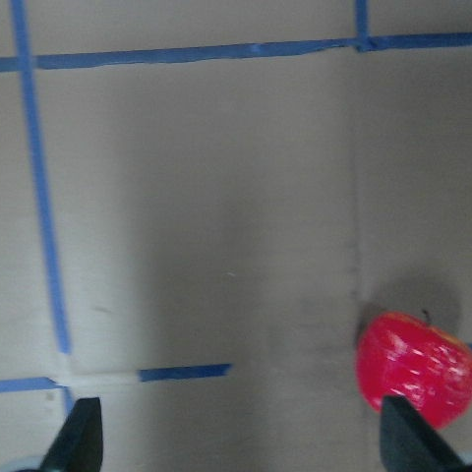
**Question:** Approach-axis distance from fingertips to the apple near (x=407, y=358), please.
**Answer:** About 6.1 inches along the axis.

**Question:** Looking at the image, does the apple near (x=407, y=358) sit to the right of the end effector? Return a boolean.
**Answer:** true

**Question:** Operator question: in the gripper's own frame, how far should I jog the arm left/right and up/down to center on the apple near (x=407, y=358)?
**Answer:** It's 5.0 inches to the right and 1.7 inches down in the gripper's frame.

